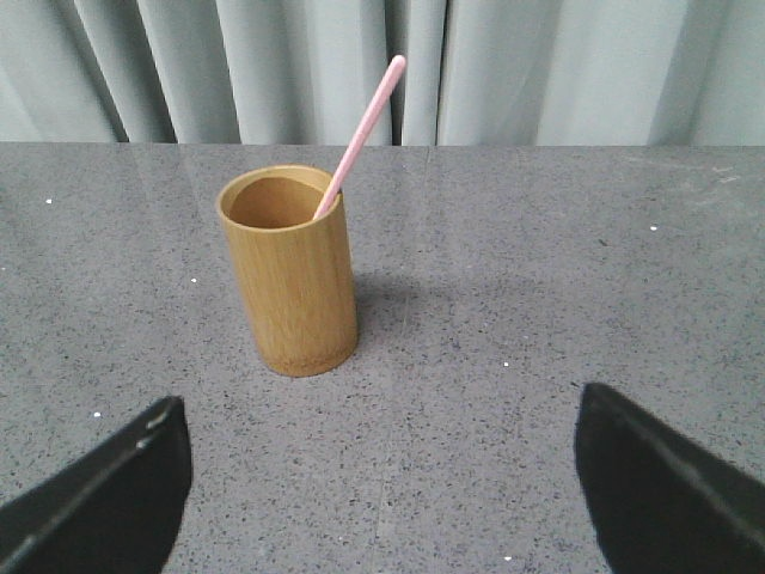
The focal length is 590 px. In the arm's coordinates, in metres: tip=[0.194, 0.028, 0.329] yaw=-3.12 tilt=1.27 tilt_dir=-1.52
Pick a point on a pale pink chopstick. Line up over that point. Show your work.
Pale pink chopstick: at (397, 66)
Where the gripper would land: below the picture
Offset right in the picture: about 0.005 m
Offset up in the picture: about 0.242 m
Picture right, in the arm's axes = (cos(yaw), sin(yaw)) = (cos(-3.12), sin(-3.12)) = (-1.000, -0.022)
Picture up, in the arm's axes = (-sin(yaw), cos(yaw)) = (0.022, -1.000)
Move = offset right * picture right + offset up * picture up = 0.005 * (-1.000, -0.022) + 0.242 * (0.022, -1.000) = (0.000, -0.242) m
Goal = tip + move = (0.194, 0.028) + (0.000, -0.242) = (0.194, -0.214) m
Distance to move = sqrt(0.000^2 + (-0.242)^2) = 0.242 m
Already lined up (within 0.02 m)? 0.242 >= 0.02, so no
